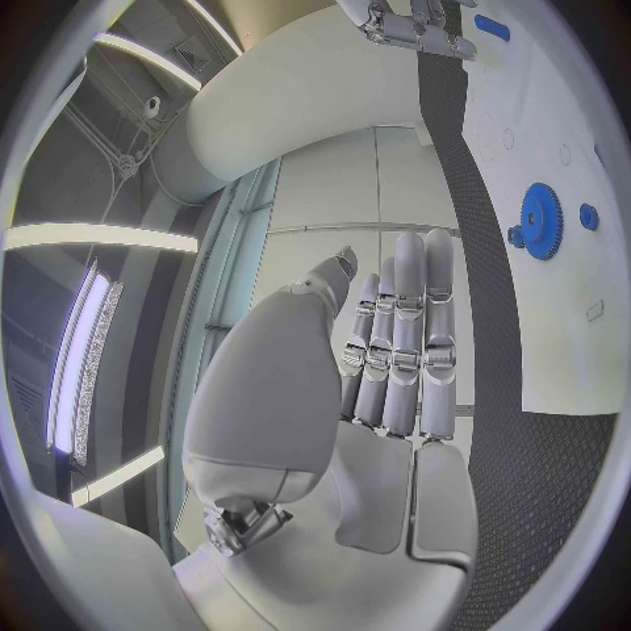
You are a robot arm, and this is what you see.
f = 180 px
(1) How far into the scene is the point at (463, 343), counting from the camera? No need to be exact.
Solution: 88cm
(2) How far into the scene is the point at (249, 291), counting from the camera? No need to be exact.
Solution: 179cm
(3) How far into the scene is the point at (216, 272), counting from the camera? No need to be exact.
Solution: 194cm
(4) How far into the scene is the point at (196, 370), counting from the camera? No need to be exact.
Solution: 175cm
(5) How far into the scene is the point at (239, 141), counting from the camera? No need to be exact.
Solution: 109cm
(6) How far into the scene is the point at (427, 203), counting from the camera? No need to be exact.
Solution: 106cm
